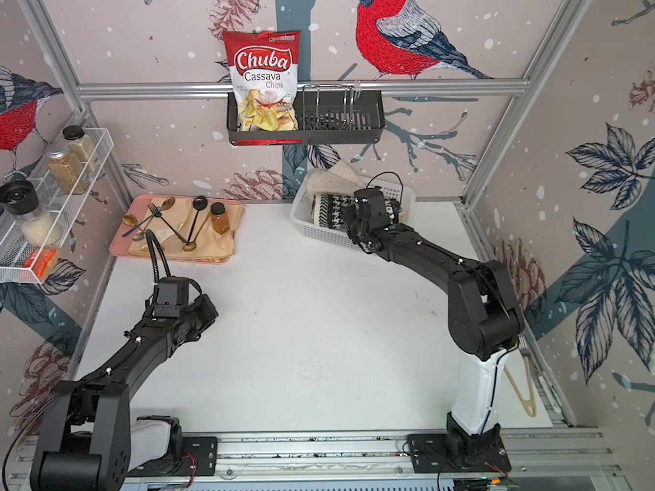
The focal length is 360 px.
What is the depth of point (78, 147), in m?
0.817
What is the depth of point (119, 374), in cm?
48.5
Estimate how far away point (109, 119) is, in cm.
104.4
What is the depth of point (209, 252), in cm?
108.2
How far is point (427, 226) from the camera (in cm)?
115.6
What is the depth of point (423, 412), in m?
0.815
